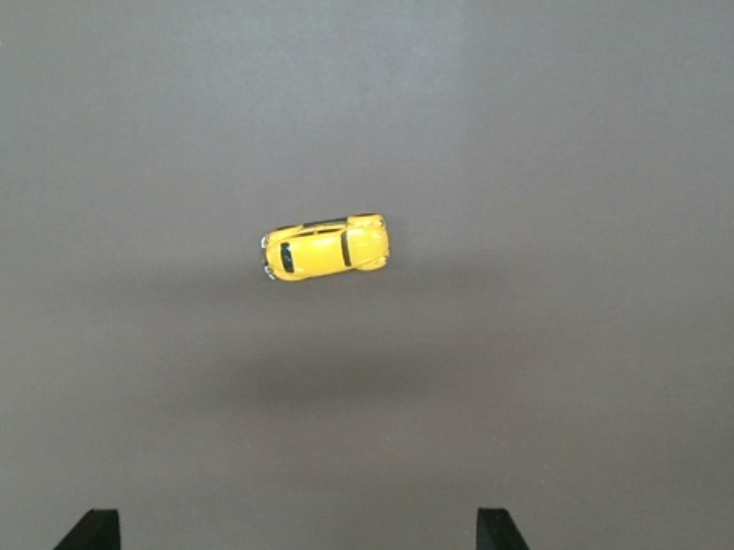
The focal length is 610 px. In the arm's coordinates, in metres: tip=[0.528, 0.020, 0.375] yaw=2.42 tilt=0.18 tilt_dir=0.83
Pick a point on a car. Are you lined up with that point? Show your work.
Car: at (324, 248)
Going straight down, the gripper lands at: (326, 251)
Offset right in the image ≈ -0.001 m
Offset up in the image ≈ 0.003 m
Image right, in the arm's axes = (cos(yaw), sin(yaw)) = (cos(2.42), sin(2.42)) = (-0.751, 0.661)
Image up, in the arm's axes = (-sin(yaw), cos(yaw)) = (-0.661, -0.751)
Move = offset right × image right + offset up × image up = -0.001 × (-0.751, 0.661) + 0.003 × (-0.661, -0.751) = (-0.001, -0.003) m
Goal = tip + move = (0.528, 0.020) + (-0.001, -0.003) = (0.527, 0.017) m
Length of the move = √((-0.001)² + (-0.003)²) = 0.003 m
Lined up (within 0.02 m)? 0.003 < 0.02, so yes
